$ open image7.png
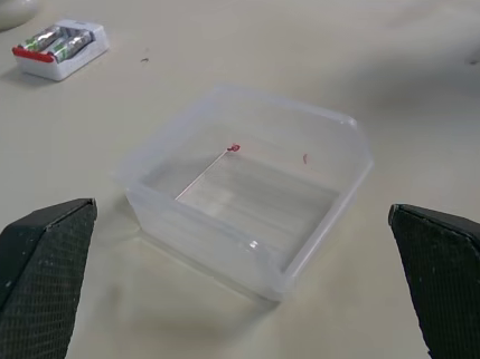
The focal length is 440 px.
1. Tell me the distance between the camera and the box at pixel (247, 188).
25.9 centimetres
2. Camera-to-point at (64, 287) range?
7.9 centimetres
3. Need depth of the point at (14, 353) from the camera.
6.0 centimetres
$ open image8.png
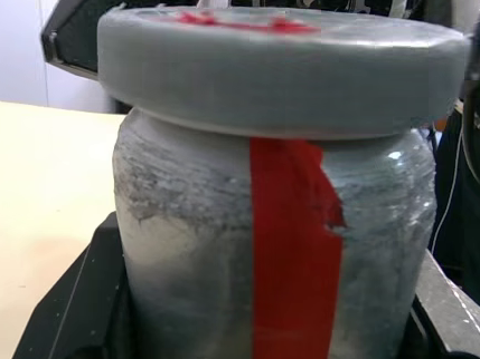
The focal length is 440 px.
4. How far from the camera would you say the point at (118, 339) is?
6.1 centimetres
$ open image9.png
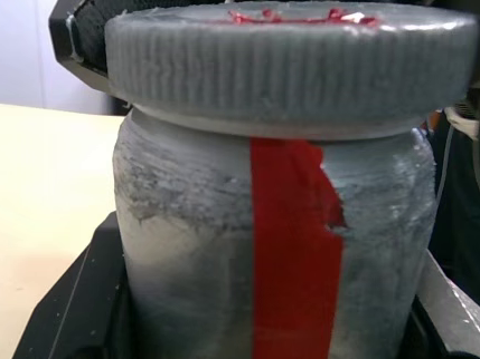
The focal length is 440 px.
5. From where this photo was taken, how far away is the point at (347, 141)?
5.6 centimetres
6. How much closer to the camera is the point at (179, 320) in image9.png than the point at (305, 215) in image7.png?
17.7 centimetres
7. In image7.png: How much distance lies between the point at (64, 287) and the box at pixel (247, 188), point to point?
18.4 centimetres
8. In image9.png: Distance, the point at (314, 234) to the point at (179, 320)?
2.2 centimetres
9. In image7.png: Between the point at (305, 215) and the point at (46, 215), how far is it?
17.2 centimetres
